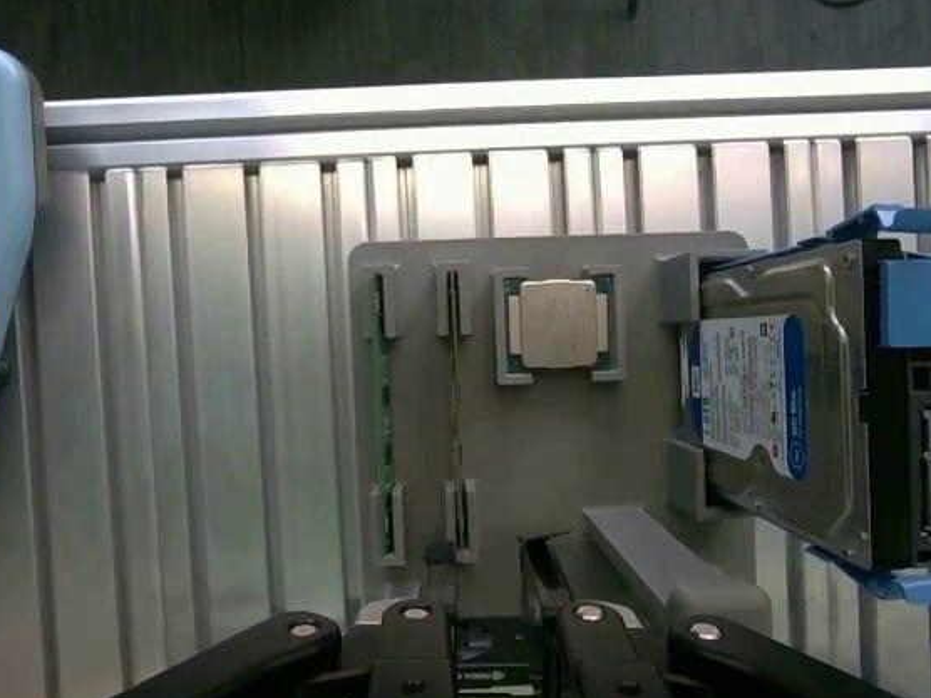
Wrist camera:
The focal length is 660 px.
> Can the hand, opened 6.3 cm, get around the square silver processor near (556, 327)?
yes
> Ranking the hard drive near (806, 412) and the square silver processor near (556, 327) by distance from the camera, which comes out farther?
Of the hard drive near (806, 412) and the square silver processor near (556, 327), the more remote from the camera is the square silver processor.
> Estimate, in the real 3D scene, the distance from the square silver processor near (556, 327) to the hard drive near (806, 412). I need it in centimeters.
The hard drive near (806, 412) lies at a distance from the square silver processor near (556, 327) of about 12.9 cm.
